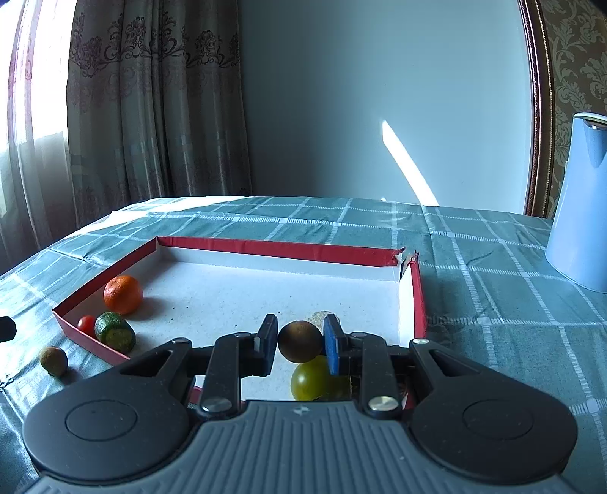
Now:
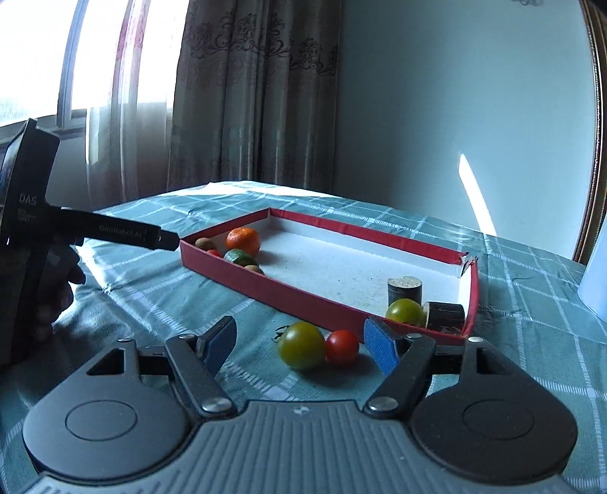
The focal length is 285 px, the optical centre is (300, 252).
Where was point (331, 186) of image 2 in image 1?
[250, 181]
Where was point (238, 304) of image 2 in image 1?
hidden
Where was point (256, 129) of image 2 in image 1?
[160, 139]
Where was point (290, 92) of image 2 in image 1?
[192, 92]
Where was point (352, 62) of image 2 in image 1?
[254, 47]
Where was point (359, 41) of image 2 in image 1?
[259, 24]
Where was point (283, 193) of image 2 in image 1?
[186, 206]
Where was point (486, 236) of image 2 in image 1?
[425, 208]
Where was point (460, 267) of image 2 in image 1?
[396, 268]
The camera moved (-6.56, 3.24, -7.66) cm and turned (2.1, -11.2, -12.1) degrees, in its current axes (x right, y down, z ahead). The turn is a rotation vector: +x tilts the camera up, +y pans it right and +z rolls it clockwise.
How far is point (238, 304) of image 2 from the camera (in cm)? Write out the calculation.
Same point in image 1: hidden, so can't triangulate
Depth by eye ≈ 26.5 cm
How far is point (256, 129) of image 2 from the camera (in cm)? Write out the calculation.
Same point in image 1: (160, 139)
Lens distortion: too large to triangulate
Depth by eye ≈ 110.3 cm
